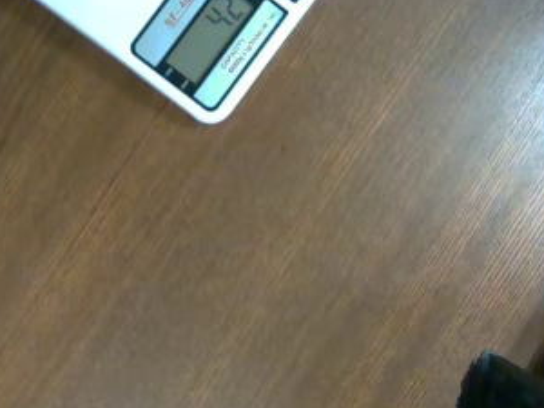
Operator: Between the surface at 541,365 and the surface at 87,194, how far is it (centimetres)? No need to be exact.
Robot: 27 cm.
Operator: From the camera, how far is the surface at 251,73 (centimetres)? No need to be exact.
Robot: 31 cm.
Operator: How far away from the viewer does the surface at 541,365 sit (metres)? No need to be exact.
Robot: 0.35 m.
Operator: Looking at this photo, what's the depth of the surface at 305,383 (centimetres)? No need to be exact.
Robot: 33 cm.
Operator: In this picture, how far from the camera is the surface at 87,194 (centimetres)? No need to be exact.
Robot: 32 cm.
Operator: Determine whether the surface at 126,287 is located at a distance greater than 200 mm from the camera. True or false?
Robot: True.
